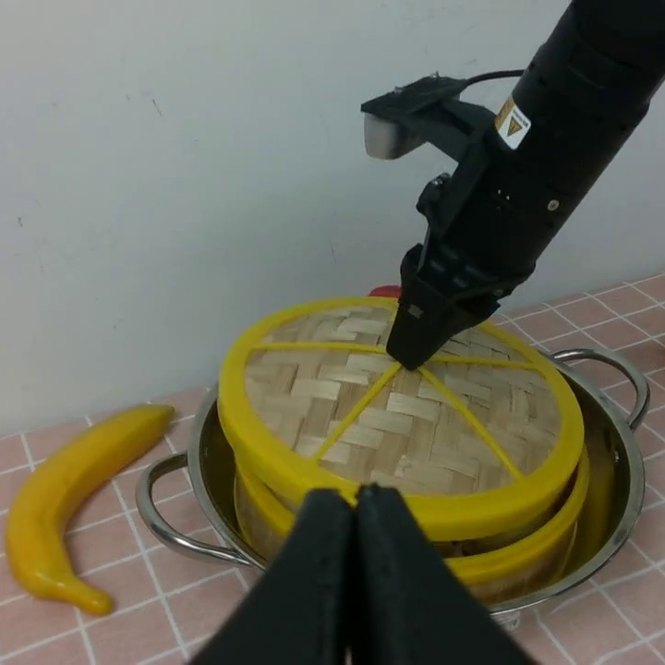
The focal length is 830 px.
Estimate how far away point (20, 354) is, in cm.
59.2
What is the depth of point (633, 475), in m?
0.493
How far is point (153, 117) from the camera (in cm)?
54.0
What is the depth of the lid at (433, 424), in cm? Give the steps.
Physical size ≈ 20.7 cm
Edges: (221, 372), (578, 460)
Apparent size = √((578 - 221)² + (460 - 372)²) = 368 px
Depth = focal length · physical size / apparent size = 830 · 20.7 / 368 = 46.7 cm
